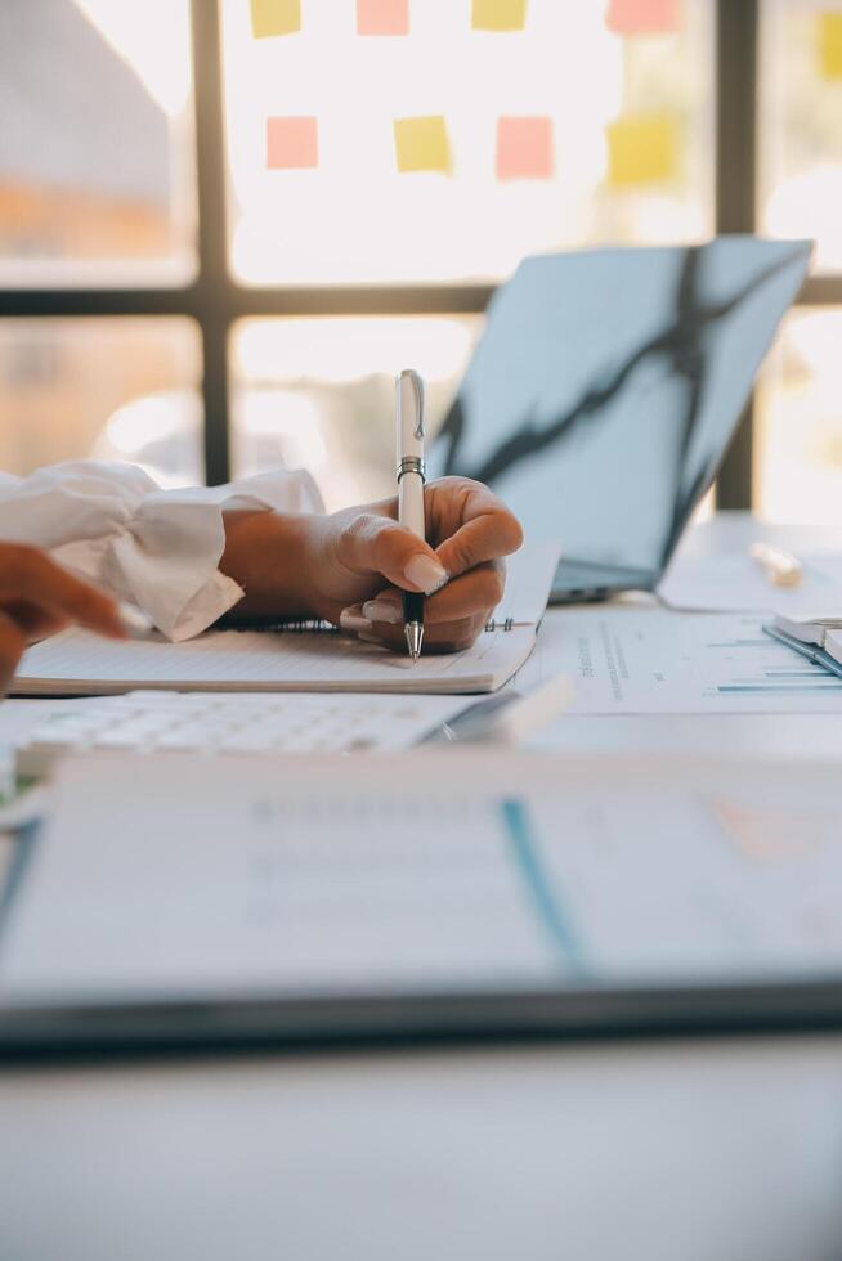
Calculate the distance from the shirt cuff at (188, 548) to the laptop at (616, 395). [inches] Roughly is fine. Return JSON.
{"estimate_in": 12}
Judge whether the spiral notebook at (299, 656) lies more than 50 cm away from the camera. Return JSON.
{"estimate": true}
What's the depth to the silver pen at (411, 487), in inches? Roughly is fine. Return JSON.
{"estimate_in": 36}
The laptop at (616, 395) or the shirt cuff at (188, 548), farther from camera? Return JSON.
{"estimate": "laptop"}
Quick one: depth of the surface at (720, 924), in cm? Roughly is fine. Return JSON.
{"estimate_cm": 57}
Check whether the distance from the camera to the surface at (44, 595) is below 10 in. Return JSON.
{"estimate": false}
